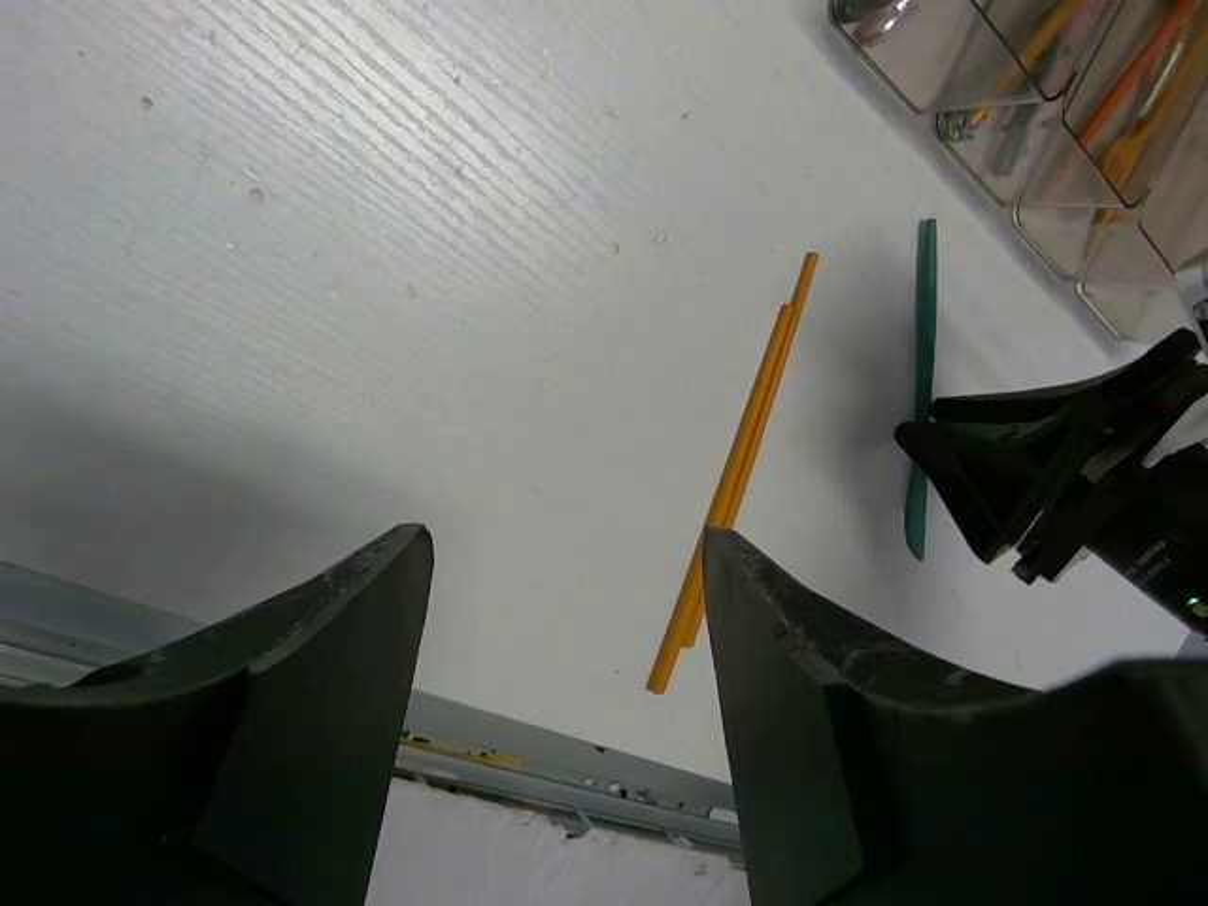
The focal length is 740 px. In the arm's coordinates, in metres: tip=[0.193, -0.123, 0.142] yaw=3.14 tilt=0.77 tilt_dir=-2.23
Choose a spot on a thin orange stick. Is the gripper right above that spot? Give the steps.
Thin orange stick: pixel (812, 259)
Spot straight below the gripper: (385, 413)
Error right in the image ≈ 0.187 m
Error up in the image ≈ 0.048 m
Image right, in the arm's axes = (cos(yaw), sin(yaw)) = (cos(3.14), sin(3.14)) = (-1.000, 0.002)
Image up, in the arm's axes = (-sin(yaw), cos(yaw)) = (-0.002, -1.000)
Move = error right * image right + error up * image up = 0.187 * (-1.000, 0.002) + 0.048 * (-0.002, -1.000) = (-0.187, -0.048) m
Target = tip + move = (0.193, -0.123) + (-0.187, -0.048) = (0.006, -0.171) m
Distance to move = sqrt((-0.187)^2 + (-0.048)^2) = 0.193 m
Lined up (within 0.02 m)? 0.193 >= 0.02, so no
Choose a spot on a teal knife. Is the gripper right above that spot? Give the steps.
Teal knife: pixel (929, 255)
Spot straight below the gripper: (385, 413)
Error right in the image ≈ 0.259 m
Error up in the image ≈ 0.048 m
Image right, in the arm's axes = (cos(yaw), sin(yaw)) = (cos(3.14), sin(3.14)) = (-1.000, 0.002)
Image up, in the arm's axes = (-sin(yaw), cos(yaw)) = (-0.002, -1.000)
Move = error right * image right + error up * image up = 0.259 * (-1.000, 0.002) + 0.048 * (-0.002, -1.000) = (-0.259, -0.047) m
Target = tip + move = (0.193, -0.123) + (-0.259, -0.047) = (-0.066, -0.170) m
Distance to move = sqrt((-0.259)^2 + (-0.047)^2) = 0.263 m
Lined up (within 0.02 m)? 0.263 >= 0.02, so no
